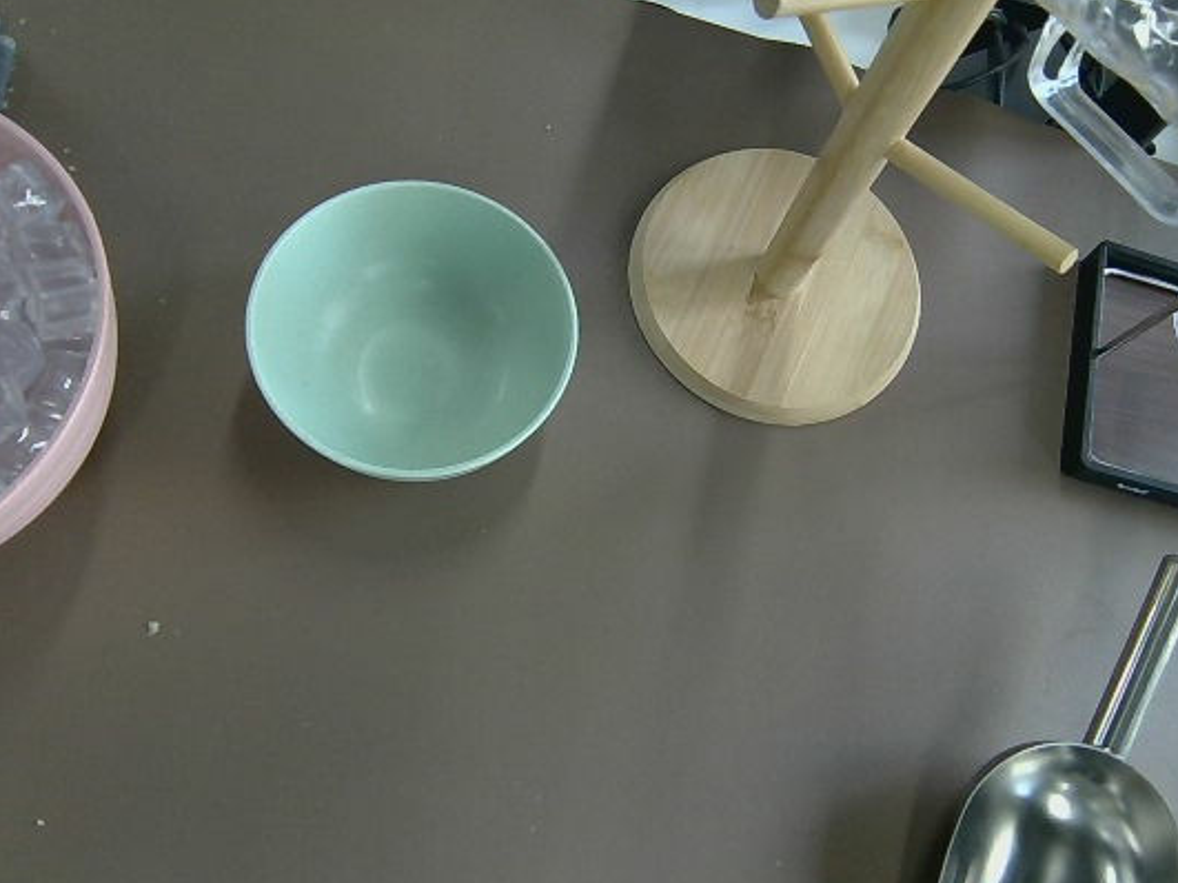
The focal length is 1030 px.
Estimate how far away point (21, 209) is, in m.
0.39
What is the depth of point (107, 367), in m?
0.38
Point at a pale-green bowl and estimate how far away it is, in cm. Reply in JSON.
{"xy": [415, 331], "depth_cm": 47.2}
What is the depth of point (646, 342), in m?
0.50
